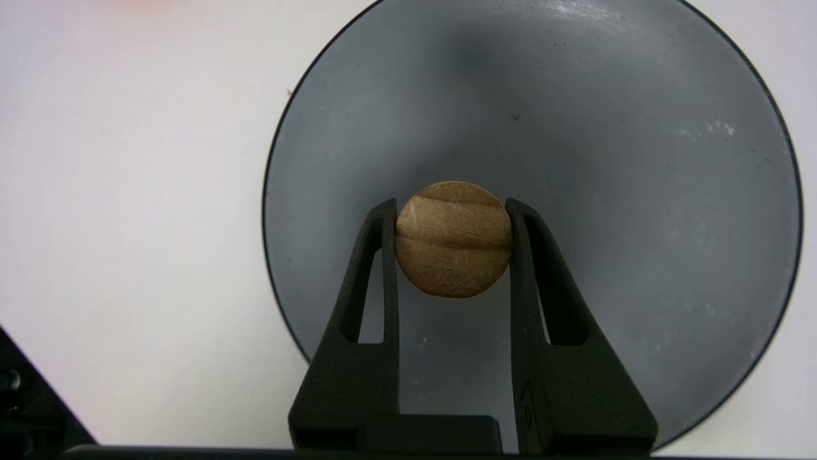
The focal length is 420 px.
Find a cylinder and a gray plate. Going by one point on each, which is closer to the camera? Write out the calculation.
Cylinder: at (454, 239), depth ≈ 13.3 cm
Gray plate: at (669, 224), depth ≈ 19.2 cm
Comparison: 13.3 < 19.2
Closer to the camera: cylinder
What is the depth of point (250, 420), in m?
0.202
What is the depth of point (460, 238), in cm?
13.3
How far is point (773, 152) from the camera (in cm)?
18.5
